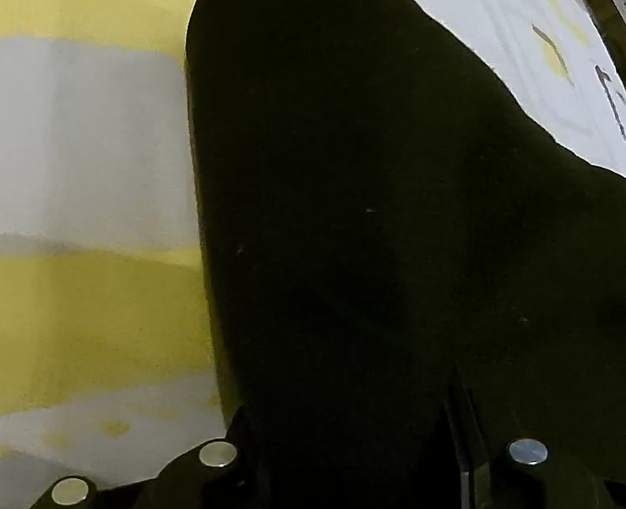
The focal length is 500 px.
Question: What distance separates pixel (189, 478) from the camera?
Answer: That's 7.3 cm.

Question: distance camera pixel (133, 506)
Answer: The depth is 7.2 cm.

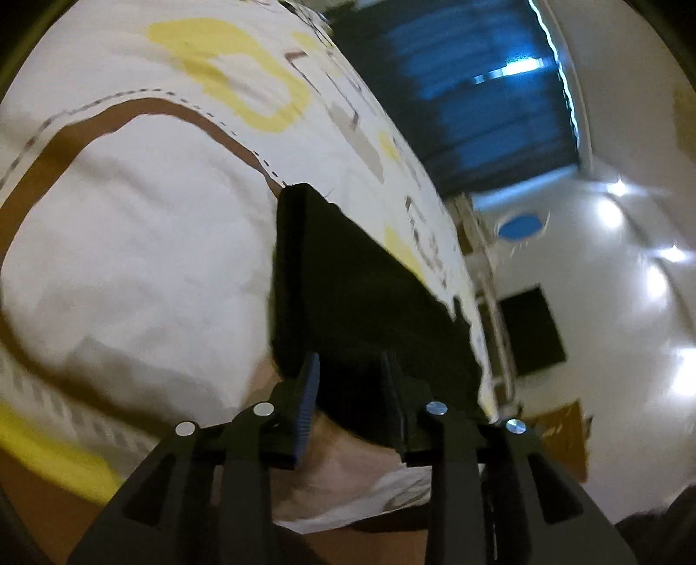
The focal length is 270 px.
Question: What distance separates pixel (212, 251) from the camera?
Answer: That's 13.3 cm.

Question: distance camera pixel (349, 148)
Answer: The depth is 42.6 cm.

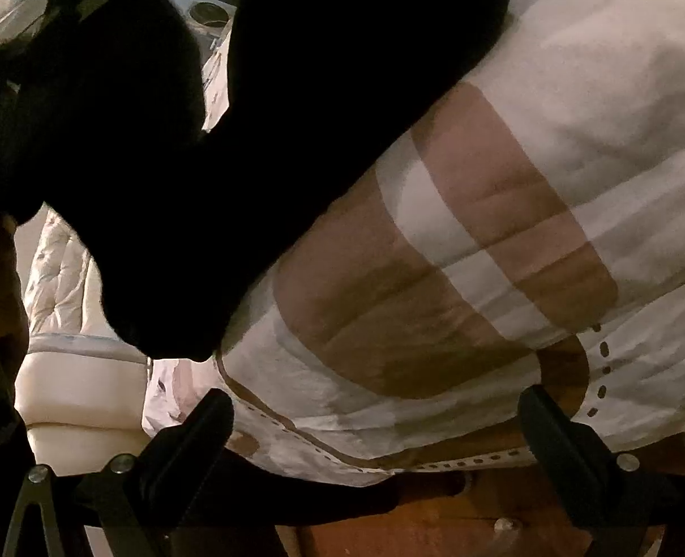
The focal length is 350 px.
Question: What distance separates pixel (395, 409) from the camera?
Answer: That's 16.1 cm.

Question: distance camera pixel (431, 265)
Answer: The depth is 10.1 cm.

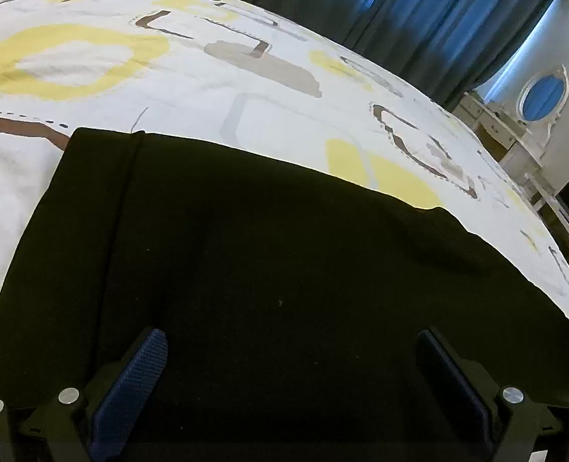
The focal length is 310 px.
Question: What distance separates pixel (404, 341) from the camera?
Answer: That's 15.5 cm.

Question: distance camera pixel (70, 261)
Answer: The depth is 10.6 cm.

